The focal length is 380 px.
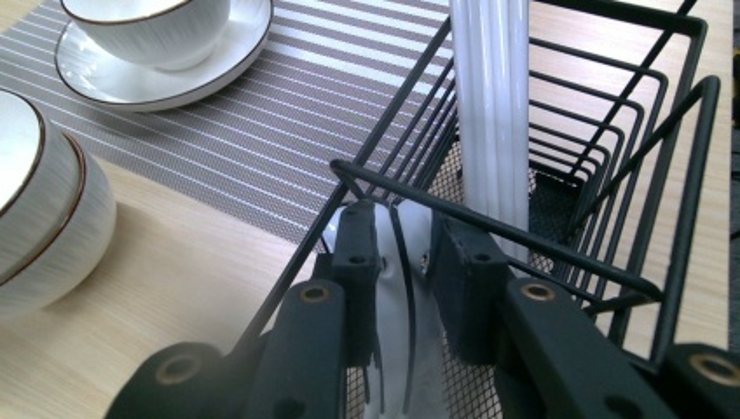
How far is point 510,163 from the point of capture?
0.496ft

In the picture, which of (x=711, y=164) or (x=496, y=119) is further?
(x=711, y=164)

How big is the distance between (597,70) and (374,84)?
0.587ft

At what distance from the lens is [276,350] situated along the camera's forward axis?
2.20 inches

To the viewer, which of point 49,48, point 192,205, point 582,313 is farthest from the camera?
point 49,48

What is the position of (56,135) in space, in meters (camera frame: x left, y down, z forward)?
(0.160, -0.037, 0.192)

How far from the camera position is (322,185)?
26.5 centimetres

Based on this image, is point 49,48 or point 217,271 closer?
point 217,271

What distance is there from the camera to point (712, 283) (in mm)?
214

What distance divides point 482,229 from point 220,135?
258mm

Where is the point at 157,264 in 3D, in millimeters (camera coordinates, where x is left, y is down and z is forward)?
(137, 36, 245)

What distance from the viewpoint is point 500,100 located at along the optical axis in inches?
5.66

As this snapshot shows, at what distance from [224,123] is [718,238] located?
1.131 feet

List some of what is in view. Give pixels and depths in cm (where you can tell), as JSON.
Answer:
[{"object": "white utensil", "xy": [405, 262]}, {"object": "wire basket", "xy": [611, 175]}, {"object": "tall white sticks", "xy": [494, 105], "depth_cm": 14.5}]

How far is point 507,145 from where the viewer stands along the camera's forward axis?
0.490 ft

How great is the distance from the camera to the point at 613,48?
0.312 metres

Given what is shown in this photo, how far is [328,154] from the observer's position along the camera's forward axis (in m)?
0.278

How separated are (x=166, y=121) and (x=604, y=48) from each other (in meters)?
0.365
